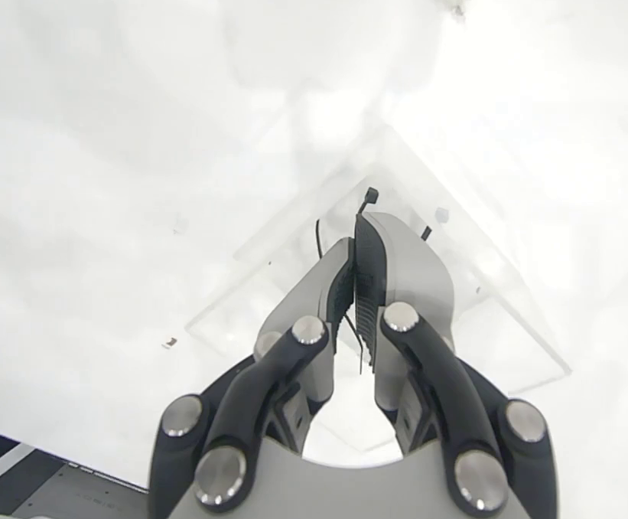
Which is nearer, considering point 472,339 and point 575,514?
point 472,339

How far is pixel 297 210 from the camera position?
0.461 feet

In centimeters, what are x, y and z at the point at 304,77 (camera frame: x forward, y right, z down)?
(11.1, -0.3, -6.1)

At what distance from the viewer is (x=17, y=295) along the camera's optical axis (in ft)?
0.685

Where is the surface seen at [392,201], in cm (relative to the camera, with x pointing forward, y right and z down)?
(12.9, 3.1, -2.3)

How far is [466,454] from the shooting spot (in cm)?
6.1

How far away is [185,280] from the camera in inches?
6.96

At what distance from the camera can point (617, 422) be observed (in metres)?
0.169

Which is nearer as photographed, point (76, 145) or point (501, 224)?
point (501, 224)

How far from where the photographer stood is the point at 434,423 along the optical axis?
69 mm

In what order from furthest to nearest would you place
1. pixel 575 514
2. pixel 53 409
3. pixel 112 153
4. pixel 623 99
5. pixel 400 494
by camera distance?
pixel 53 409 → pixel 575 514 → pixel 112 153 → pixel 623 99 → pixel 400 494

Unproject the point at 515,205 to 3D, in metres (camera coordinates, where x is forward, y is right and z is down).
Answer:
(0.118, 0.076, -0.020)

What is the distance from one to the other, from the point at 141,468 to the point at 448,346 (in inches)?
12.19

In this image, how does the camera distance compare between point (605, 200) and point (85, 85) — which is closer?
point (605, 200)

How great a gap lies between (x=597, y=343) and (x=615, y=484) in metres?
0.126

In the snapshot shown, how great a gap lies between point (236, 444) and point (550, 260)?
129mm

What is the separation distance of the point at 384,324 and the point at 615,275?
0.367ft

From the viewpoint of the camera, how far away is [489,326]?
153 millimetres

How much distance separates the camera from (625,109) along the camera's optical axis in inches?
3.66

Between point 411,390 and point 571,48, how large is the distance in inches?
4.23

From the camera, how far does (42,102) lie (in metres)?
0.139

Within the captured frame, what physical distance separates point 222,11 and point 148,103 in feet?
0.145

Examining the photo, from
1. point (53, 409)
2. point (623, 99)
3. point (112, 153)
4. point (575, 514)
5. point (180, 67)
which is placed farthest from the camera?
point (53, 409)
